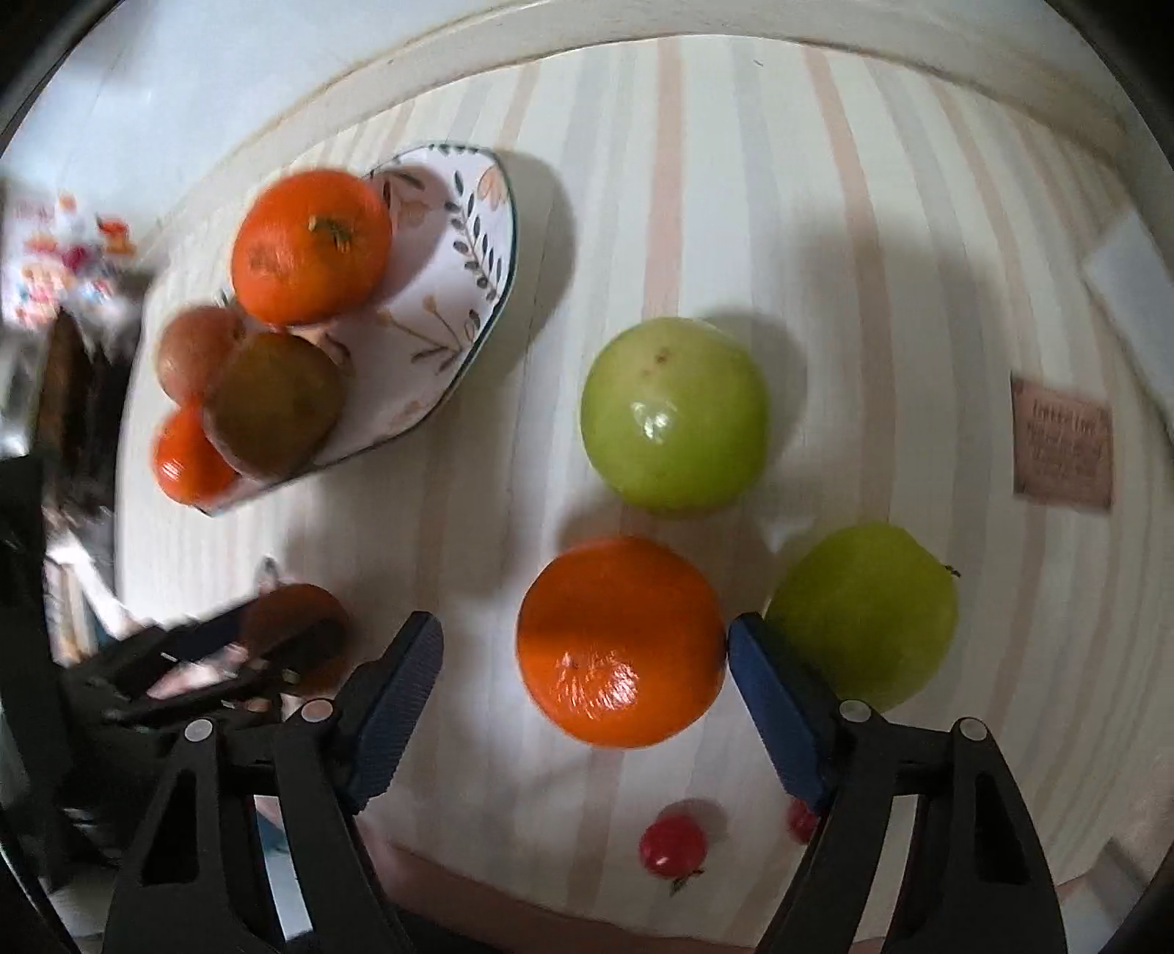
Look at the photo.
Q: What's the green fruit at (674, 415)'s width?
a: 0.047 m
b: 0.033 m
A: a
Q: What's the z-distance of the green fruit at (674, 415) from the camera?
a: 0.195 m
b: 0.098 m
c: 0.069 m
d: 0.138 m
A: b
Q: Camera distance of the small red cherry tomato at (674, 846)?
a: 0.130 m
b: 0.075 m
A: a
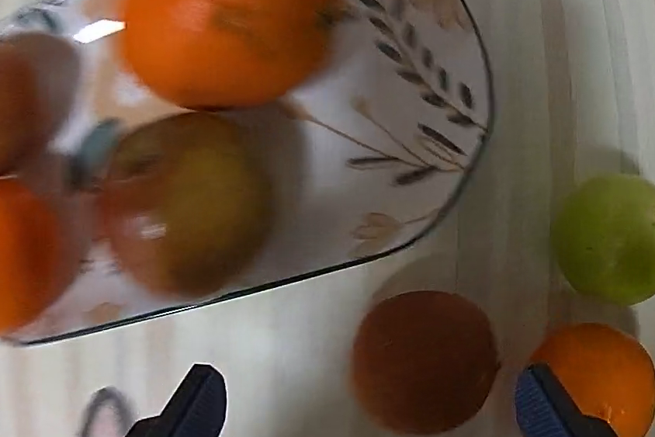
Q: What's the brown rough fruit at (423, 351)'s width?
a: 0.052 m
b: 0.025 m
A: a
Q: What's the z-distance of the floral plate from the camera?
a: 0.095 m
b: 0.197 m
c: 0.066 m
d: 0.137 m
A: b
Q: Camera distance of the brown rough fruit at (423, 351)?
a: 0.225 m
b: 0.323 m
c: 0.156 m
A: c
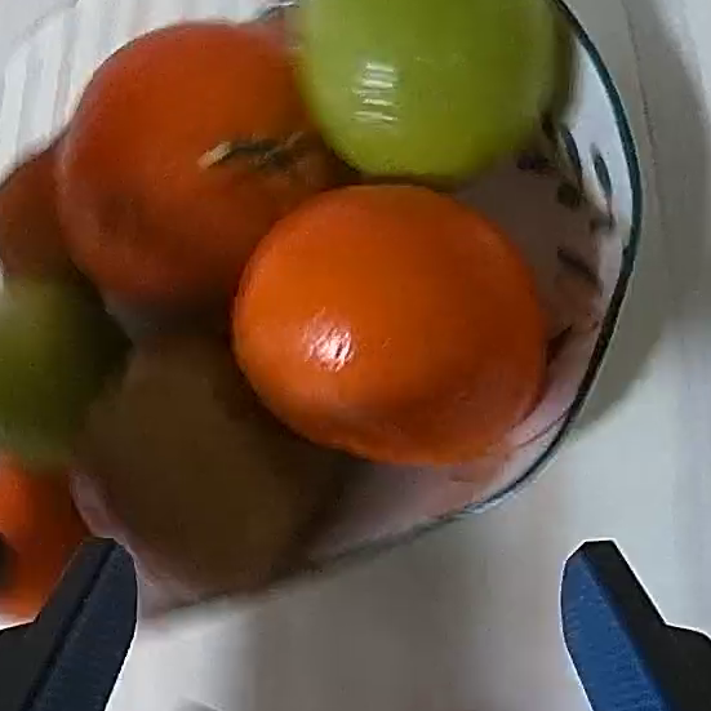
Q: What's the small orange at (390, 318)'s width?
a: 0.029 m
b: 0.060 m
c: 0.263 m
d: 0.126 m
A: b
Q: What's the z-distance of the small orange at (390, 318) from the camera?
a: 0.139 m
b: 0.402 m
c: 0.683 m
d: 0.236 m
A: a
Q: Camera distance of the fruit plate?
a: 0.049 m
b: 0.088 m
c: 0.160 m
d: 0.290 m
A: c
